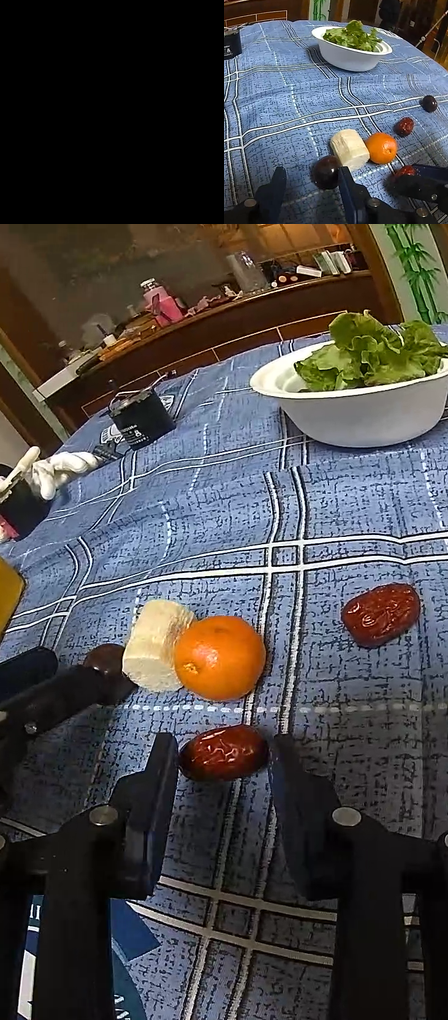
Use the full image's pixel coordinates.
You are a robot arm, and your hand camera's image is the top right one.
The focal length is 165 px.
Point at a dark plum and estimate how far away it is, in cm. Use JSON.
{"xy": [326, 172], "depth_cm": 12.3}
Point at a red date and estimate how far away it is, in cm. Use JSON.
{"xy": [404, 126], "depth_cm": 17.4}
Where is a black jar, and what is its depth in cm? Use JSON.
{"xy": [228, 44], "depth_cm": 26.5}
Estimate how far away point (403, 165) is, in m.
0.154
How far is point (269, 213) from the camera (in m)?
0.072
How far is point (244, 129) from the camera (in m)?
0.168
